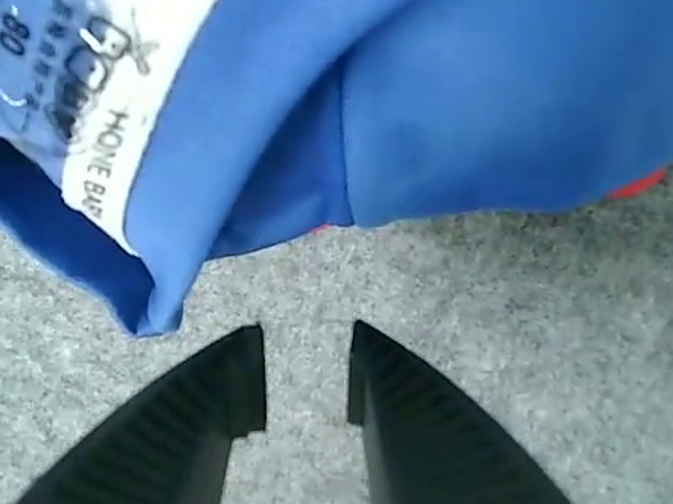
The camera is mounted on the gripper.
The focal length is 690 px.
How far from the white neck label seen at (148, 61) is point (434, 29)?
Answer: It's about 5.3 cm.
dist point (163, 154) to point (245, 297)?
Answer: Straight line: 10.5 cm.
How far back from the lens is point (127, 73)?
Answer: 9.1 cm, roughly.
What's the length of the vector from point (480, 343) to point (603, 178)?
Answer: Roughly 6.9 cm in a straight line.
